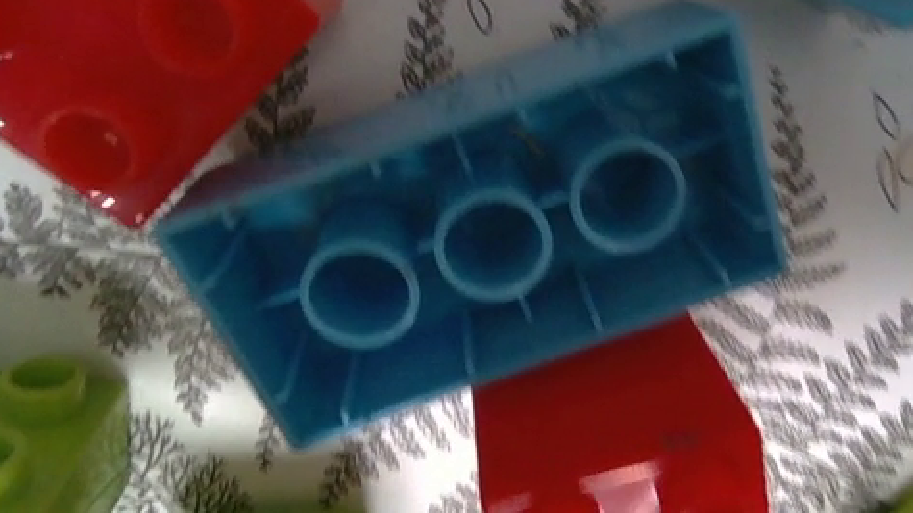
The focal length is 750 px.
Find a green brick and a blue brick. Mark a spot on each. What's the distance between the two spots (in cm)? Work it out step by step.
Green brick: pixel (35, 429), depth ≈ 9.5 cm
Blue brick: pixel (539, 208), depth ≈ 8.5 cm
Offset in the image plane ≈ 7.1 cm
Depth offset = 9.5 - 8.5 = 1.0 cm
Straight-line distance = √(offset in the image plane² + depth offset²) = √(7.1² + 1.0²) = 7.2 cm
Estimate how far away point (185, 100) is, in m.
0.074
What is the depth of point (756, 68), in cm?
10.2
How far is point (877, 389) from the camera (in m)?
0.131
